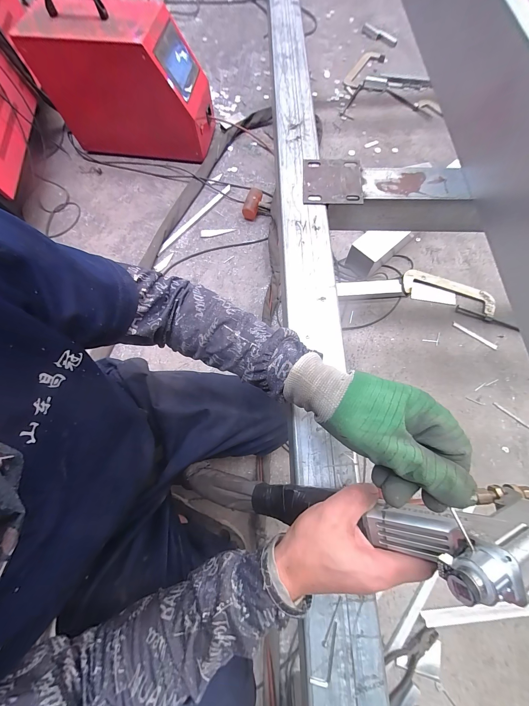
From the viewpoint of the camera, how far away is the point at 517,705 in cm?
58.5

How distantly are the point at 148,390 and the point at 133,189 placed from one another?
3.573ft

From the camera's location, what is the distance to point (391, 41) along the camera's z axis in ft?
5.712

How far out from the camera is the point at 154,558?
37.5 cm

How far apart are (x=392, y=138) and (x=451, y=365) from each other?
3.924 ft

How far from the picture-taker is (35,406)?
0.208 metres

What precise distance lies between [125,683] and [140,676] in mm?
13

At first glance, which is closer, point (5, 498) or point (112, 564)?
point (5, 498)

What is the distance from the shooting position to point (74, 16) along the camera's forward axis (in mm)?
892

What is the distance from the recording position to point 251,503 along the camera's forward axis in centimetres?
31.8

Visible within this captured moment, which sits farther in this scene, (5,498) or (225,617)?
(225,617)

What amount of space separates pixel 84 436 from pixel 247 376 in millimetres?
184

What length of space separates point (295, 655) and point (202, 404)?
673mm

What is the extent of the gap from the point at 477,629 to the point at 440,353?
0.719m

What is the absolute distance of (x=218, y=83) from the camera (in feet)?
4.592

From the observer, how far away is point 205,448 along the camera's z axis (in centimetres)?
46.1

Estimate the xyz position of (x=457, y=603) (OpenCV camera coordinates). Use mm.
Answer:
(482, 626, 631)

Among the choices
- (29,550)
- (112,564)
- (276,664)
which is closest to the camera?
(29,550)

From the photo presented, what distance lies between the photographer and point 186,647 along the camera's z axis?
0.227 meters

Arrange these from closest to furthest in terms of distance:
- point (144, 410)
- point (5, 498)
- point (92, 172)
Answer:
point (5, 498)
point (144, 410)
point (92, 172)

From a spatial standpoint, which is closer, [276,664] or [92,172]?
[276,664]

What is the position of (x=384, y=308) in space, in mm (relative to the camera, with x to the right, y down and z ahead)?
(431, -158, 904)

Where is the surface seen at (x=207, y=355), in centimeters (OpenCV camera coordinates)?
(-6.7, 0.3, 30.0)
